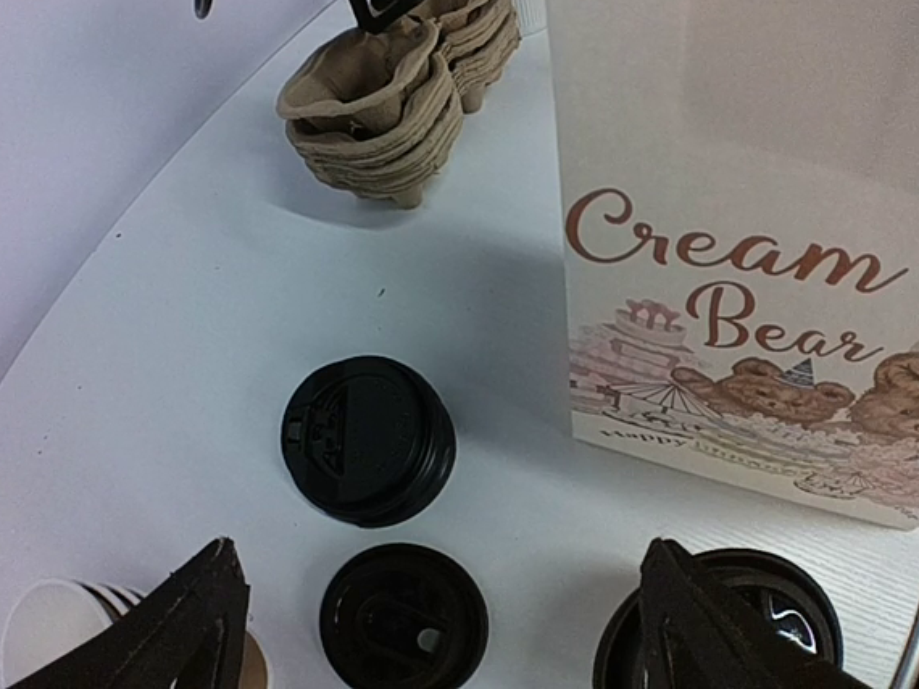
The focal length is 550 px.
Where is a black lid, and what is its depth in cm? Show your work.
Pixel: (368, 439)
Edge pixels: (306, 380), (428, 502)
Span in pixels = √((428 − 306)² + (502 − 380)²) = 173 px
Real span ≈ 9.3 cm
Depth = focal length × real span / span in pixels = 550 × 9.3 / 173 = 29.6 cm
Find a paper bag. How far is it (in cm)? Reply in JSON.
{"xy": [769, 71], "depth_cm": 7.8}
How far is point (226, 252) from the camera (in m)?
0.421
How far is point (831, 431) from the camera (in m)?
0.160
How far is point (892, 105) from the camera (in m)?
0.068
